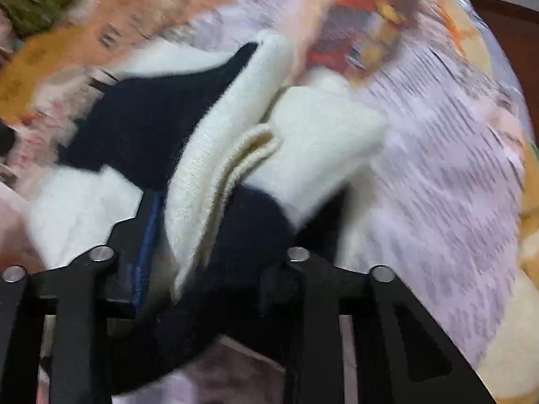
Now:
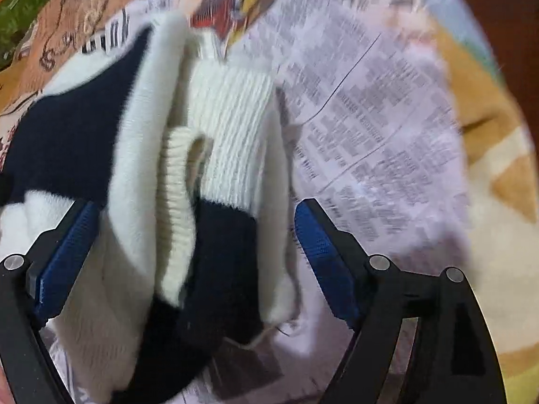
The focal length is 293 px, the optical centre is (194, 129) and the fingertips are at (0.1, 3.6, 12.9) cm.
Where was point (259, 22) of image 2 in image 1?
[379, 77]
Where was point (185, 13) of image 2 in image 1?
[291, 38]
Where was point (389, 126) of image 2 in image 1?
[472, 206]
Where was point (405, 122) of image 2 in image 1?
[484, 205]
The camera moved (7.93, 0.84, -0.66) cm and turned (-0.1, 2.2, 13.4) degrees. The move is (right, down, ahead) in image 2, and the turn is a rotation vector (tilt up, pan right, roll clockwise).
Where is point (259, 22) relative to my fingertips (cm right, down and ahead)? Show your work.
Match in image 1: (379, 77)
Lens distortion: too large to triangulate
Depth by eye ≈ 21.4 cm
Right of the camera ≈ 5.1 cm
Down from the camera ≈ -8.3 cm
From the fingertips = (right, down, depth) − fingertips = (5.1, -8.3, 21.4) − (0.1, 3.6, 12.9) = (5.0, -11.9, 8.5) cm
Between the fingers? no
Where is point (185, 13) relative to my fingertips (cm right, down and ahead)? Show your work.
Match in image 1: (291, 38)
Lens distortion: too large to triangulate
Depth by eye ≈ 28.6 cm
Right of the camera ≈ -1.0 cm
Down from the camera ≈ -11.9 cm
From the fingertips = (right, down, depth) − fingertips = (-1.0, -11.9, 28.6) − (0.1, 3.6, 12.9) = (-1.1, -15.5, 15.7) cm
Between the fingers? no
